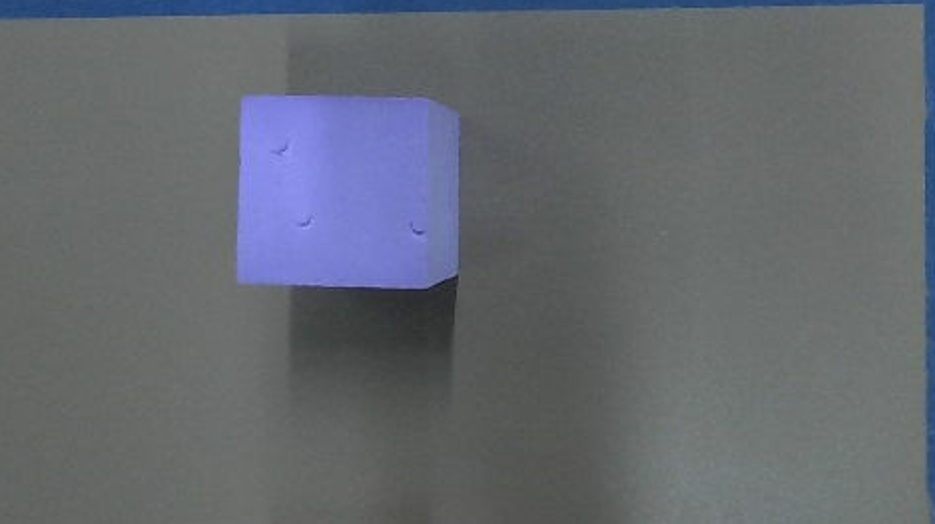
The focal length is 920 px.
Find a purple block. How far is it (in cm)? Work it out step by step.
Location: (349, 180)
Edge pixels: (347, 284), (351, 95)
Apparent size = √((351 − 347)² + (284 − 95)²) = 189 px
Real size ≈ 5.9 cm
Depth = focal length × real size / apparent size = 920 × 5.9 / 189 = 28.7 cm
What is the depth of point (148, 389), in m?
0.355
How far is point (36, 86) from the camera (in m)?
0.363
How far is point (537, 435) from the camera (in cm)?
34.0
